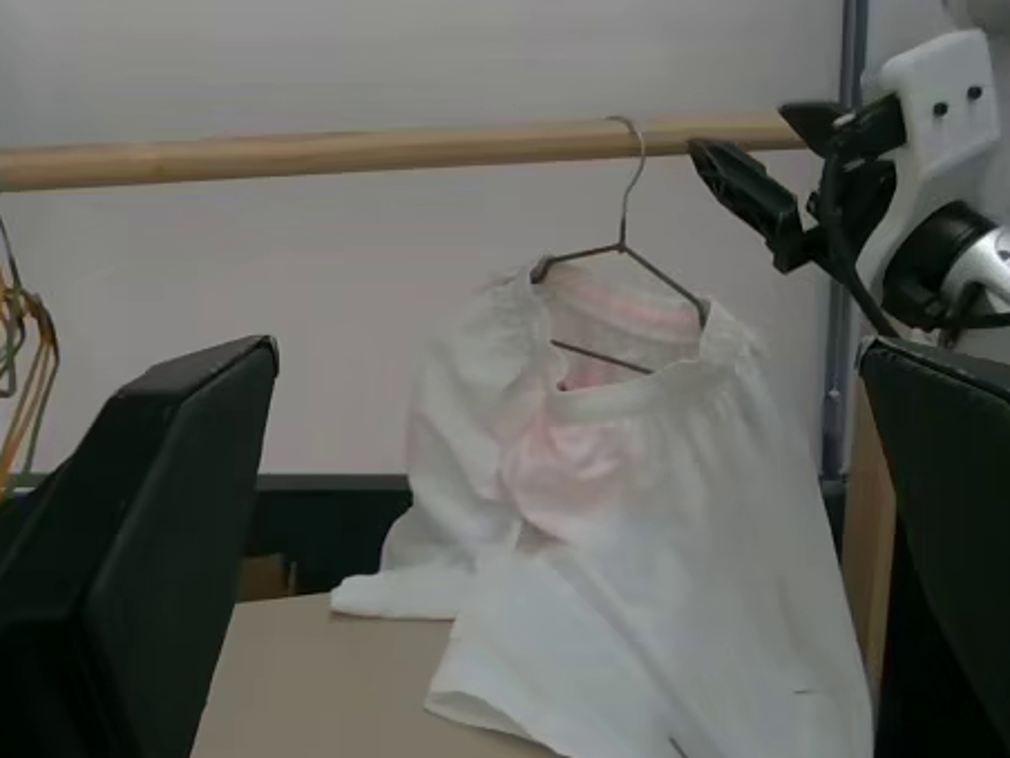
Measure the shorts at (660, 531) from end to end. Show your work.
Actual size ≈ 36.5 cm
Edges: (409, 426), (846, 609)
Size in the image = sqrt((846 - 409)^2 + (609 - 426)^2) = 474 px
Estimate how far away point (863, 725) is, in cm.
50.6
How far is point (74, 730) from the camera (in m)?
0.064
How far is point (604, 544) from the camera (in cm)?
61.3
